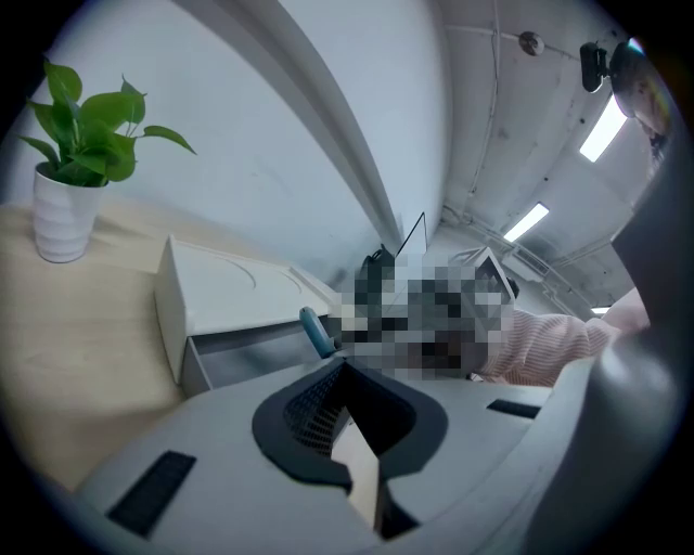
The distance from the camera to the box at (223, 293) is 0.148 meters.
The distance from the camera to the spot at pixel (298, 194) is 0.813 meters.
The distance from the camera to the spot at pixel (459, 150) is 1.748 meters.
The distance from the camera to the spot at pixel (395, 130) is 0.823 meters.
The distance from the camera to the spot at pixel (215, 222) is 0.565 meters.
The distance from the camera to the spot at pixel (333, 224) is 1.165 meters.
